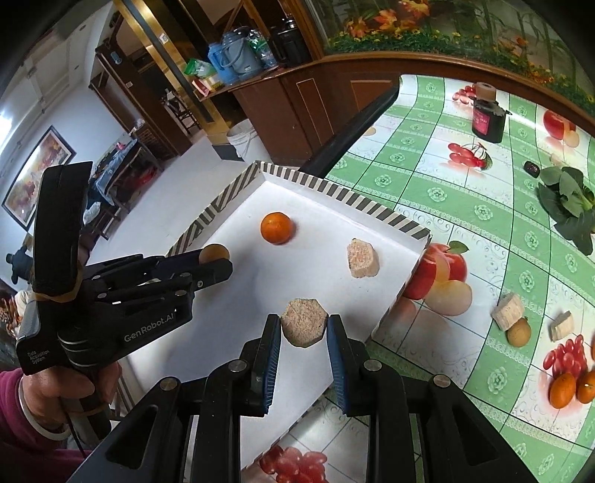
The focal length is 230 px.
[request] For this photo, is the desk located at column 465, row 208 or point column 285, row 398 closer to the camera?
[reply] point column 285, row 398
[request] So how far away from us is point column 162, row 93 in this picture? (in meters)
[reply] 2.673
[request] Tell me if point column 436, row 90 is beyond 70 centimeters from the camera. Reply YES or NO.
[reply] NO
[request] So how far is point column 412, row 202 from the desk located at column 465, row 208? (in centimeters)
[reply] 6.3
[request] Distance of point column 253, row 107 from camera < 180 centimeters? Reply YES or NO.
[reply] YES
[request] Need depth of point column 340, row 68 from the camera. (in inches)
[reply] 33.6
